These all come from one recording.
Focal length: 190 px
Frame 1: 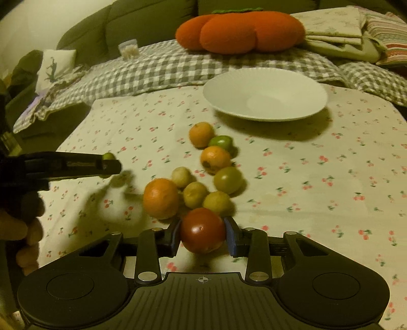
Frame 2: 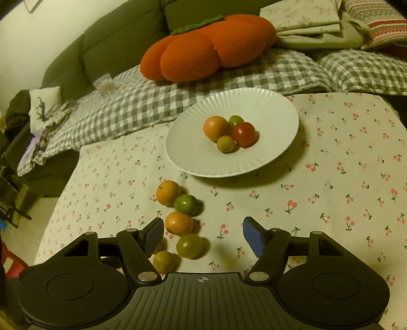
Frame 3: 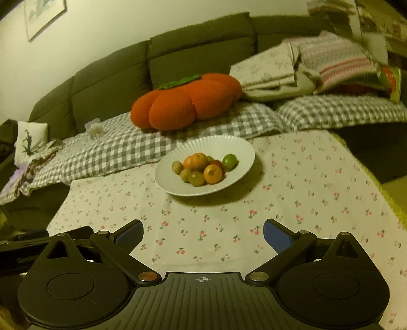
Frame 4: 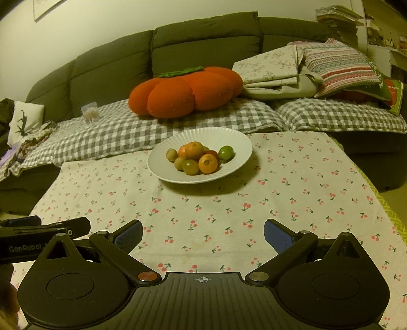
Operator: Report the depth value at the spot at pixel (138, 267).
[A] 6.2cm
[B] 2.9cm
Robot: A
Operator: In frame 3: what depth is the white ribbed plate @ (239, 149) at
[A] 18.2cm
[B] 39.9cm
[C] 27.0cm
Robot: B
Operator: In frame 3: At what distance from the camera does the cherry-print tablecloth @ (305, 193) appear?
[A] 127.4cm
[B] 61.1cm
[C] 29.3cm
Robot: C
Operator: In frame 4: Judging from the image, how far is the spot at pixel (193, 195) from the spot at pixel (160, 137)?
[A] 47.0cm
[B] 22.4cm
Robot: B
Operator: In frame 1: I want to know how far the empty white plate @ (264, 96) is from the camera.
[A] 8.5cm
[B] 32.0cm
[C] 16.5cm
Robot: B
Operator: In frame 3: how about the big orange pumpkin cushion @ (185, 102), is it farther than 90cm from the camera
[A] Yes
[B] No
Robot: B
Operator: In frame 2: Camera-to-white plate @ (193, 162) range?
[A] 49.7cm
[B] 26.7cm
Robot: B
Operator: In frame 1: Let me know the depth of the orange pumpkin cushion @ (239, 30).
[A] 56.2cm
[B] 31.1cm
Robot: B
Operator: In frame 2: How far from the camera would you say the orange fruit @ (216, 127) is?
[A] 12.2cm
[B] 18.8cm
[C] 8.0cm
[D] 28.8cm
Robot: D
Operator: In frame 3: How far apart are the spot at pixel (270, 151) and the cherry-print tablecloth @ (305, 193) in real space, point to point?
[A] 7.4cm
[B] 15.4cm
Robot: B
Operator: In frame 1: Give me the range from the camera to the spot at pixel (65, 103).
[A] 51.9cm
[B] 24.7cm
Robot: A
